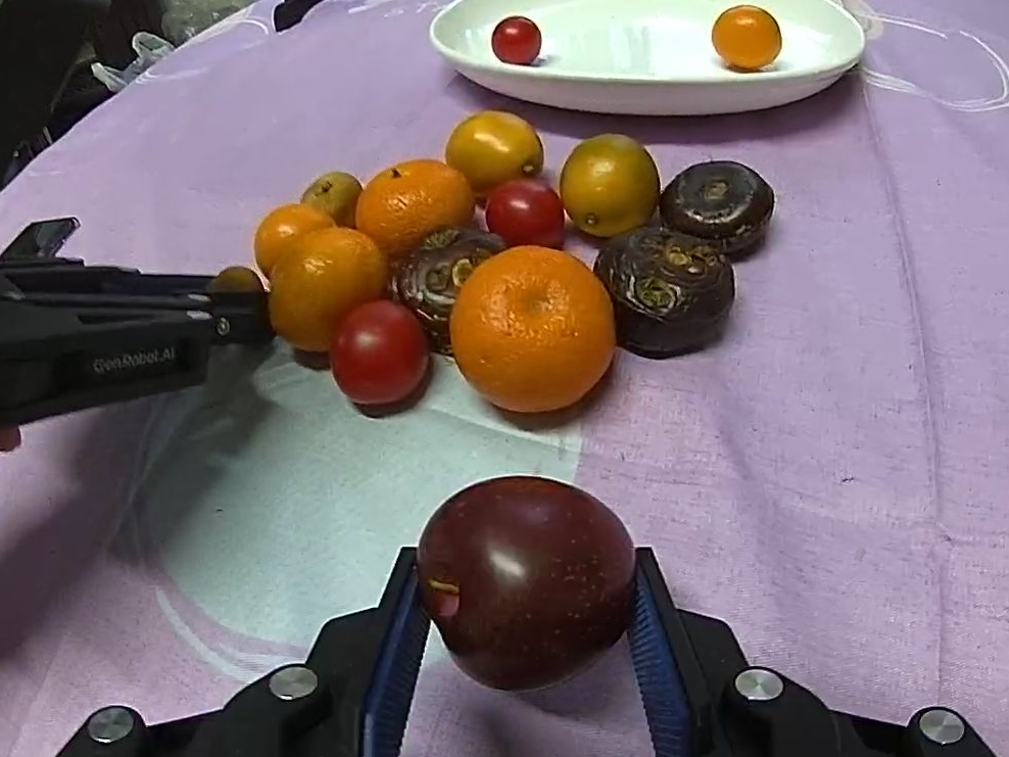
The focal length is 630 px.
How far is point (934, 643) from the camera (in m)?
0.12
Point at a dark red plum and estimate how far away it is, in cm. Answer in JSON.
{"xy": [525, 582], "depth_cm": 9.7}
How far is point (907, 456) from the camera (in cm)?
15.4
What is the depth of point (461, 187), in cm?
21.6
